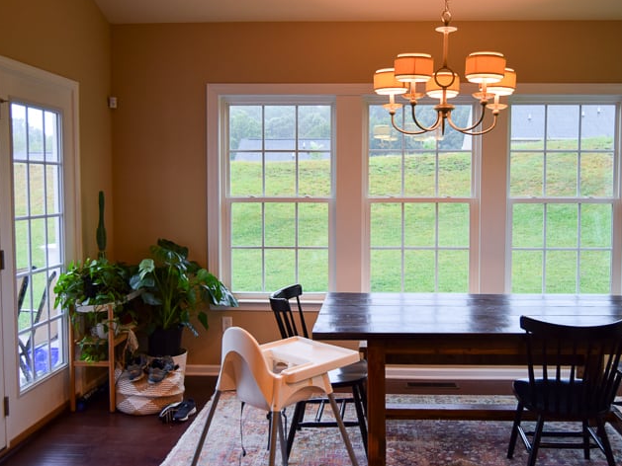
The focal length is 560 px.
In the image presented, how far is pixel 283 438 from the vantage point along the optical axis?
8.75 feet

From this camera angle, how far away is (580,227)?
13.2ft

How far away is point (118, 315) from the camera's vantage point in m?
3.74

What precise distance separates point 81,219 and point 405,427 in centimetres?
245

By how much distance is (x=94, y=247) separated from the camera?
3.96 m

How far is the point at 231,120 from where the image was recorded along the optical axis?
13.8 ft

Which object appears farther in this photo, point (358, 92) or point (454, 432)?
point (358, 92)

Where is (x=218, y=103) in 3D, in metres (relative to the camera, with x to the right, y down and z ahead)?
(-0.67, -0.94, 4.07)

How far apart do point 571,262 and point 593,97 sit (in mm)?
1200

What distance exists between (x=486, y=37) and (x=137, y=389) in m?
3.31

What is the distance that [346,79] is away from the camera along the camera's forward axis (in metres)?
3.98

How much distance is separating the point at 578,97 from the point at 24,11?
3574 mm

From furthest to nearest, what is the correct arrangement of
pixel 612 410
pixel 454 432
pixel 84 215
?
pixel 84 215 > pixel 454 432 > pixel 612 410

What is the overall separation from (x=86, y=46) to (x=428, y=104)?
2.40 meters

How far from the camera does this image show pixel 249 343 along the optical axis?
205cm

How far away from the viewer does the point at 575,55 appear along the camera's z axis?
12.6 ft

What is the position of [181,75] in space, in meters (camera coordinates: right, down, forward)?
(-0.94, -1.14, 4.09)

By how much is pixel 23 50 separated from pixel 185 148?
4.13 feet

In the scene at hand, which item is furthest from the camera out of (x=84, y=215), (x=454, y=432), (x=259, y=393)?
(x=84, y=215)

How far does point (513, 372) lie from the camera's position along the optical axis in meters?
4.03

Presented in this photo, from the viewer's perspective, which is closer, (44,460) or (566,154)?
(44,460)

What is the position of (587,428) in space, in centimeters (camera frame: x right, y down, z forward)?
(138, 98, 275)
